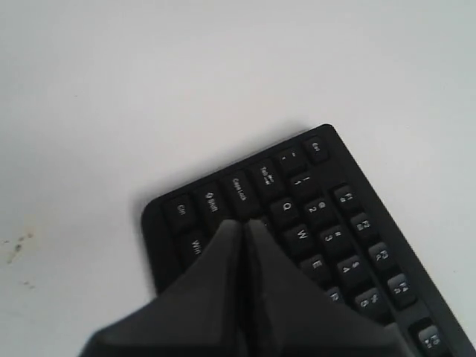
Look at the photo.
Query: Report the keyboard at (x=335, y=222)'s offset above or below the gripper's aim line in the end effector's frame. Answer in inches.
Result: It's 1.4 in down.
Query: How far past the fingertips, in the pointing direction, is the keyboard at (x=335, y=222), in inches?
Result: The keyboard at (x=335, y=222) is 3.6 in ahead.
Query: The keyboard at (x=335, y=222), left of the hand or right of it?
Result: Right for the keyboard at (x=335, y=222).
